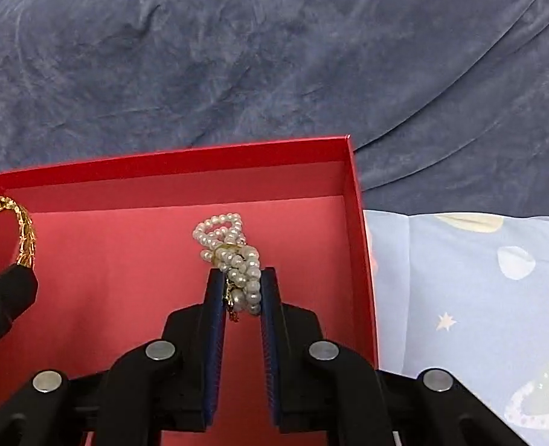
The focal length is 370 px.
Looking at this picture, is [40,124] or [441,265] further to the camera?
[40,124]

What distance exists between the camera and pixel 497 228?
0.19 meters

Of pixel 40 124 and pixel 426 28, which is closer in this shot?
pixel 426 28

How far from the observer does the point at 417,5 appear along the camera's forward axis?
1.510 feet

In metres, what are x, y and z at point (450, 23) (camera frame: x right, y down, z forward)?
(0.280, -0.294, 0.466)

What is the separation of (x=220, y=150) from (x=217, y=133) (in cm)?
53.3

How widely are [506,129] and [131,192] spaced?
61.4 cm

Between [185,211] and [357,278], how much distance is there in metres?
0.11

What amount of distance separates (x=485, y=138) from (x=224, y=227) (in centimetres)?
59.2

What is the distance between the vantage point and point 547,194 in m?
0.59

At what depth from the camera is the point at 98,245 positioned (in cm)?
22.1

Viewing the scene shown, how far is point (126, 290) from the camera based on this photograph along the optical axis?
0.20m

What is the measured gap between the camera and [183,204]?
22.7 cm

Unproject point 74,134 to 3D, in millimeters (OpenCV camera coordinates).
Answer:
(-473, -203, 773)

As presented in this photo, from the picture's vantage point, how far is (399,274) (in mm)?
188

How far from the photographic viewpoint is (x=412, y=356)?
165mm
